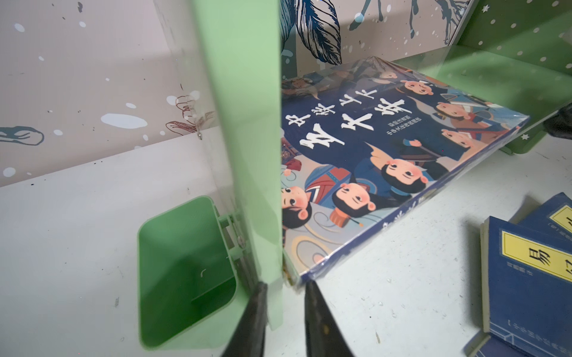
The side offset from the fingertips to the book @ (519, 310) works out to 23 cm to the right.
Projected onto the approach axis, the distance from the fingertips to the book @ (519, 310) comes to 5 cm.
